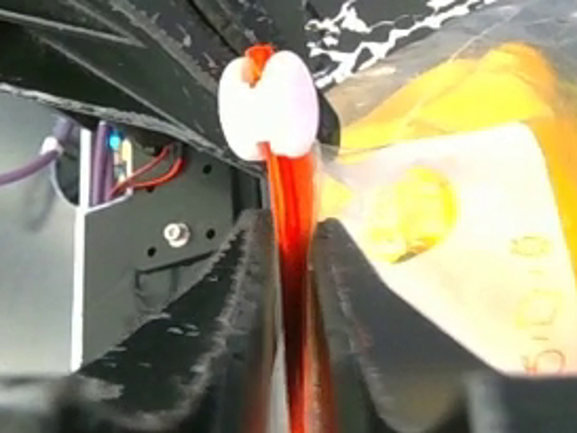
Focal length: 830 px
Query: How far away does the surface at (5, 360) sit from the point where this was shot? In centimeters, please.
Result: about 52 cm
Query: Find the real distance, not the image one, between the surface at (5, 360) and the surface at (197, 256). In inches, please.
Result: about 17 in
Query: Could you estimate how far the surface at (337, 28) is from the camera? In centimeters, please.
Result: about 48 cm
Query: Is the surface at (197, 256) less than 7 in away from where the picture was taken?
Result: yes
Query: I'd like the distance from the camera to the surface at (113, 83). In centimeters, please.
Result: about 16 cm
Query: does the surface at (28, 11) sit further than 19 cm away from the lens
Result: no
